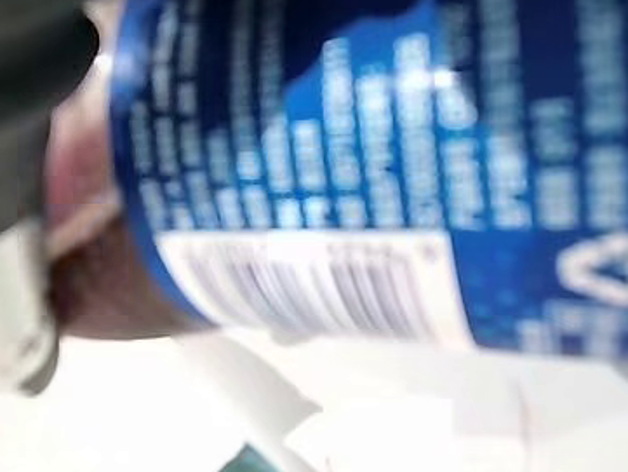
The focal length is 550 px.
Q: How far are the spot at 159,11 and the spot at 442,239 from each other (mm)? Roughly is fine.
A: ~46mm
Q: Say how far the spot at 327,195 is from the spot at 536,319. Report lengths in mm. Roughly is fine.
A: ~26mm
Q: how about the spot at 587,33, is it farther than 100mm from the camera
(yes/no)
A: No
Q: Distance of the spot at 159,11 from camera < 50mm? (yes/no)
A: No
